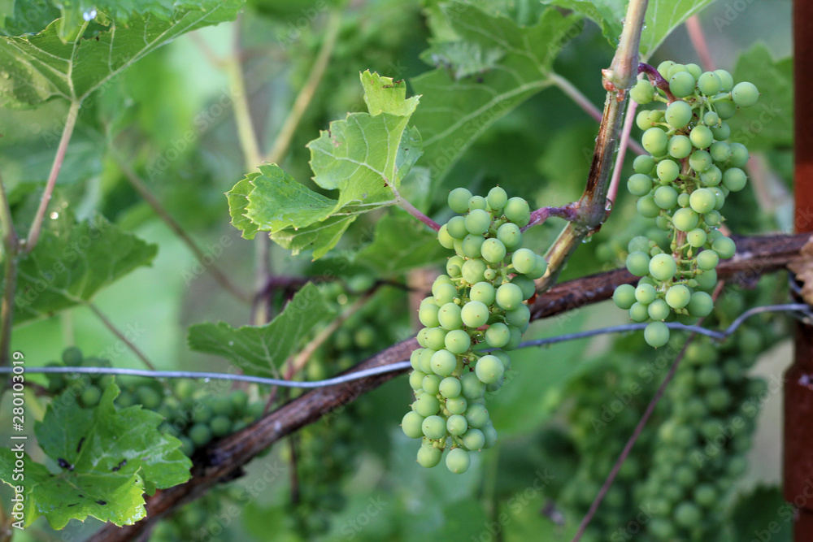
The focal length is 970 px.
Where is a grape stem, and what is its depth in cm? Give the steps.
Pixel: (553, 211)
Opposite edges: (519, 228), (577, 209)
Apparent size = √((577 − 519)² + (228 − 209)²) = 61 px
Real size ≈ 2.7 cm
Depth = focal length × real size ÷ apparent size = 970 × 2.7 ÷ 61 = 42.9 cm
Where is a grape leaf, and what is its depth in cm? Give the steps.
Pixel: (335, 167)
Opposite edges: (245, 237), (418, 99)
Apparent size = √((418 − 245)² + (237 − 99)²) = 221 px
Real size ≈ 10.0 cm
Depth = focal length × real size ÷ apparent size = 970 × 10.0 ÷ 221 = 43.9 cm
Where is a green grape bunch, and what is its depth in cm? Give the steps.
Pixel: (684, 192)
Opposite edges: (662, 344), (698, 68)
Apparent size = √((698 − 662)² + (344 − 68)²) = 278 px
Real size ≈ 12.4 cm
Depth = focal length × real size ÷ apparent size = 970 × 12.4 ÷ 278 = 43.3 cm
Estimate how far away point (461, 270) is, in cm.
42.9
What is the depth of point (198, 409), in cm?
53.8
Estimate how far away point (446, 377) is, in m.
0.420
